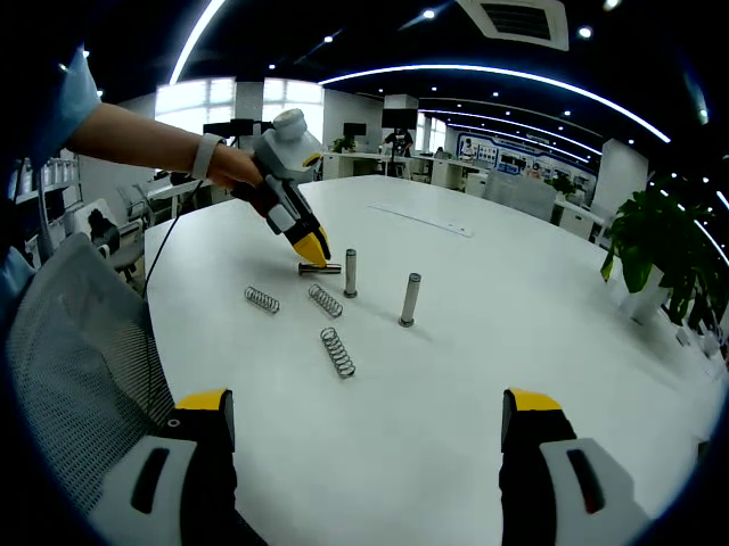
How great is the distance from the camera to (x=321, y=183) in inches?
37.29

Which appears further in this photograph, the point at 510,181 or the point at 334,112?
the point at 334,112

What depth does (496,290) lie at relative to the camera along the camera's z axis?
0.326 metres

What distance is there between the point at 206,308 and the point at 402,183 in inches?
40.58

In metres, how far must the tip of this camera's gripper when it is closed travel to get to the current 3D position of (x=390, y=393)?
0.066

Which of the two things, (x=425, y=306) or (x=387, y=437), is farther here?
(x=425, y=306)

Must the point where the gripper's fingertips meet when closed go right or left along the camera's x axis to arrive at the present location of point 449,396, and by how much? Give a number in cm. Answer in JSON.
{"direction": "right", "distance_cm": 6.4}

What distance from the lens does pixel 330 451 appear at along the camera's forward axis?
0.446 ft

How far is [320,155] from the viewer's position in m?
0.270

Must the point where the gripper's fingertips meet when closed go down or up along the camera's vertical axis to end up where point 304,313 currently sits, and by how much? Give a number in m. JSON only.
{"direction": "up", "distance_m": 0.026}

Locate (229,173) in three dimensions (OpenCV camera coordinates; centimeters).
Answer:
(-16.5, -12.8, 22.9)

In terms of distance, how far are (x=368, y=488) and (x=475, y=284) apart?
30.2 centimetres

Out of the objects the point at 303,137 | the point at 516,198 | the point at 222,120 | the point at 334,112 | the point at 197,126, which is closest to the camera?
the point at 303,137

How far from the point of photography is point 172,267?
0.322 metres

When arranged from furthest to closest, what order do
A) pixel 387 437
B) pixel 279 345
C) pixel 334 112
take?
pixel 334 112 > pixel 279 345 > pixel 387 437

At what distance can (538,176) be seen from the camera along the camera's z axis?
202.11 inches

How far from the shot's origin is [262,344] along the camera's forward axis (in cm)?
21.6

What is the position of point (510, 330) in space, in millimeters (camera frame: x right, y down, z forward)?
(172, 59, 251)

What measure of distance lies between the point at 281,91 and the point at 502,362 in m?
5.553

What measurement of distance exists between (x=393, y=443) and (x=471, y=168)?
18.138ft

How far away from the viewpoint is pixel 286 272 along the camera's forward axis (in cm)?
33.3

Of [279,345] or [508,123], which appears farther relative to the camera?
[508,123]

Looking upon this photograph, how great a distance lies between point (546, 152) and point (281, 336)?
308.59 inches

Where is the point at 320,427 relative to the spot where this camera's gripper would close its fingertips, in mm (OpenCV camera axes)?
(-40, 46, 26)

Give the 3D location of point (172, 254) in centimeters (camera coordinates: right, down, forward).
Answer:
(-39.8, -5.5, 36.6)

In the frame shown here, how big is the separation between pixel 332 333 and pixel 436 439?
13.9 cm

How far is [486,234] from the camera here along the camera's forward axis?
539 millimetres
